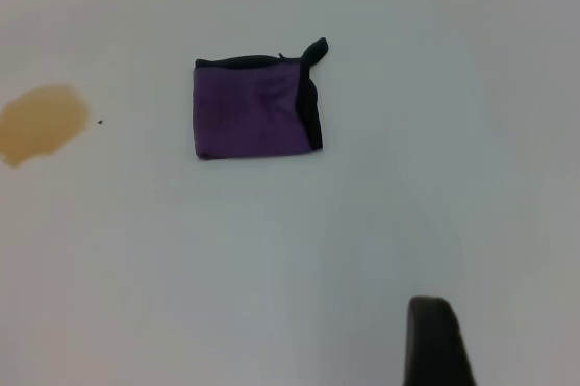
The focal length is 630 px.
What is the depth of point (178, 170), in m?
0.551
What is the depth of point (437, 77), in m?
0.600
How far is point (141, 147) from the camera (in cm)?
56.5
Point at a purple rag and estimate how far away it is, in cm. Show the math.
Position in the image: (256, 107)
Edge pixels: (192, 103), (317, 96)
Span in the image = √((317 - 192)² + (103 - 96)²) = 125 px
Actual span ≈ 11.4 cm
Depth = focal length × actual span / span in the image = 630 × 11.4 / 125 = 57.5 cm
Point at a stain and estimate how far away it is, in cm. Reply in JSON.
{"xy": [35, 123], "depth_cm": 58.2}
